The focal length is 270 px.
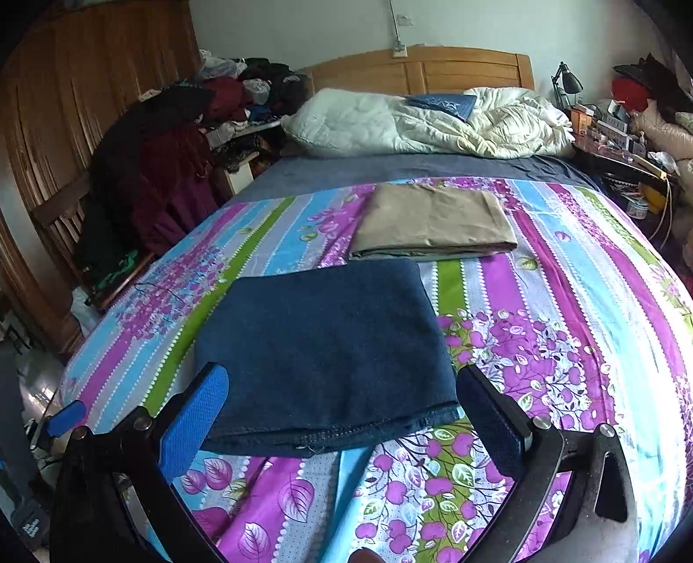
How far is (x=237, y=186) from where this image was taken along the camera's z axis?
127.7cm

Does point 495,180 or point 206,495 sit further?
point 495,180

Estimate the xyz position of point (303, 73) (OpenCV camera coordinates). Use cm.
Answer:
(-28.3, -141.3, 143.4)

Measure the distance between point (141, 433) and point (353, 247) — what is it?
472 millimetres

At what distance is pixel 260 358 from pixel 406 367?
17.5cm

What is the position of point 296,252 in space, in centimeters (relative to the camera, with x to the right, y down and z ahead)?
(-10.8, -6.3, 58.0)

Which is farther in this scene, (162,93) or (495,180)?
(162,93)

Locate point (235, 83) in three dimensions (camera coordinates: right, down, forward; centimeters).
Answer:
(-66.1, -120.2, 121.3)

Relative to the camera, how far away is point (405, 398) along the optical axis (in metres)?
0.236

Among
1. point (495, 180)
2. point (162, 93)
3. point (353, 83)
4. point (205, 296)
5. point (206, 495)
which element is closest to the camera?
point (206, 495)

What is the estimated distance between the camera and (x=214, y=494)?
20.8 cm

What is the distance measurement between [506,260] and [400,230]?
214mm

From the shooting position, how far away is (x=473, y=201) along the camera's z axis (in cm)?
56.0

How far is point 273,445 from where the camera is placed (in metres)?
0.249

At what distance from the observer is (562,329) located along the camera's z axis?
295 millimetres

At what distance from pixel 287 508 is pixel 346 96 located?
1564 millimetres

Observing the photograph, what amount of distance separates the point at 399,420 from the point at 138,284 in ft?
2.593

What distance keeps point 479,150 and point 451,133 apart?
0.140 meters

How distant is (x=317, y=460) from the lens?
0.802 ft

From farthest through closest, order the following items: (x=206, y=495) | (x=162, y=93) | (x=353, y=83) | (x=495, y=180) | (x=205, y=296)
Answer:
(x=353, y=83), (x=162, y=93), (x=495, y=180), (x=205, y=296), (x=206, y=495)

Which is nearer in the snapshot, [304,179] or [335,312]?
[335,312]

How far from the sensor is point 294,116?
48.26 inches

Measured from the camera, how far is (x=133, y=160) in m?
0.790
